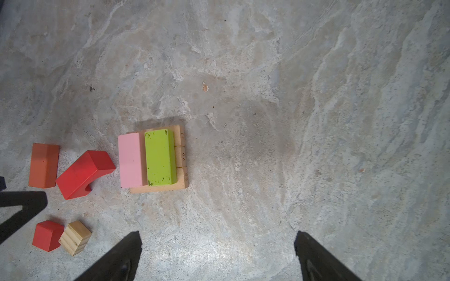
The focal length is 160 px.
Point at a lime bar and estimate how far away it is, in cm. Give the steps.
Pixel: (160, 148)
Edge pixels: (146, 158), (174, 156)
Size in the image = sqrt((174 - 146)**2 + (158 - 156)**2) = 28 px
True size ~ 3.3 cm
Distance from the camera = focal length * true size / size in the image = 160 * 3.3 / 28 = 18.9 cm
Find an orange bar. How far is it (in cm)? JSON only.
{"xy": [46, 152], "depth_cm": 22.8}
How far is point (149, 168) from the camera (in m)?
0.185
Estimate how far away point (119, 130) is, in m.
0.226
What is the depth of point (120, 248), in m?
0.080
